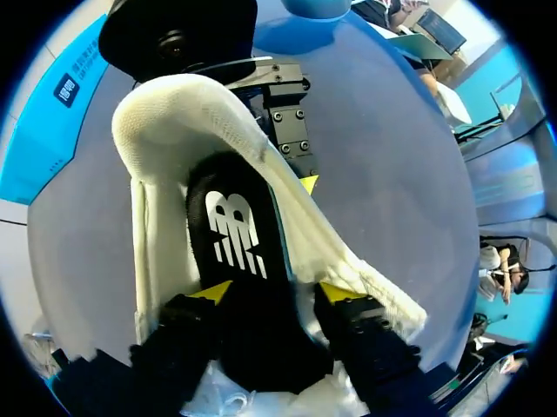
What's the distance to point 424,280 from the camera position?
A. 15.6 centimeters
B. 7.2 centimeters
A
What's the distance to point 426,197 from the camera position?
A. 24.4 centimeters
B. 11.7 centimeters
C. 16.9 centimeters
C
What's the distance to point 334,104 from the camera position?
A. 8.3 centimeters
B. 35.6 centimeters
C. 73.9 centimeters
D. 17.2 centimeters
D
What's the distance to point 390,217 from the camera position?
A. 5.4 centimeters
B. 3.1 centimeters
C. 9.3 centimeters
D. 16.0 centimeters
D
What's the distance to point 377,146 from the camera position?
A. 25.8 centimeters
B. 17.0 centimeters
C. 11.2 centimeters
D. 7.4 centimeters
B
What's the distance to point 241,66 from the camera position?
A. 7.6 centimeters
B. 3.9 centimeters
A
